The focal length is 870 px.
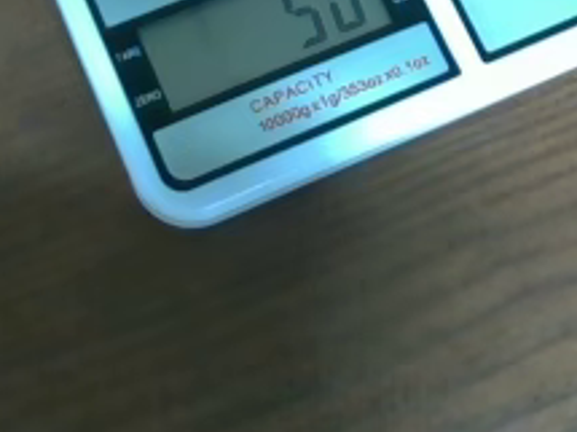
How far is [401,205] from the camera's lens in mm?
197

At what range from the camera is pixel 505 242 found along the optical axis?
0.20 metres

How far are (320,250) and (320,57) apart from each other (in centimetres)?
4.2

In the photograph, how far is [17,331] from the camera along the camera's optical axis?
186 mm

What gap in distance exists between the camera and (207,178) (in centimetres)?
18.0

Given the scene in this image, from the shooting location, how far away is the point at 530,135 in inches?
7.94

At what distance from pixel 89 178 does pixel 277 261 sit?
0.151ft

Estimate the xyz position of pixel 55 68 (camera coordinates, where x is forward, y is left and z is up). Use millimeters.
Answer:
(201, 54, 34)

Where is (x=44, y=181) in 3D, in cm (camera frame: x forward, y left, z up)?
(19.4, 5.5, 0.8)

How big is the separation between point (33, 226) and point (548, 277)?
11.4 centimetres

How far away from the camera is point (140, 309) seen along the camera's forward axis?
0.19 meters

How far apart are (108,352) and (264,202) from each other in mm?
46

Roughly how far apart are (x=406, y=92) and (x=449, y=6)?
0.074 feet

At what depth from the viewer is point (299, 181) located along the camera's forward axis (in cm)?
18.3

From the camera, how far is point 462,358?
0.19m

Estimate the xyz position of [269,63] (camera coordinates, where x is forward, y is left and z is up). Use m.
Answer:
(0.185, 0.004, 0.033)

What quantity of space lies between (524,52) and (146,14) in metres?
0.08

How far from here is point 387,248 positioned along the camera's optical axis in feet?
0.64
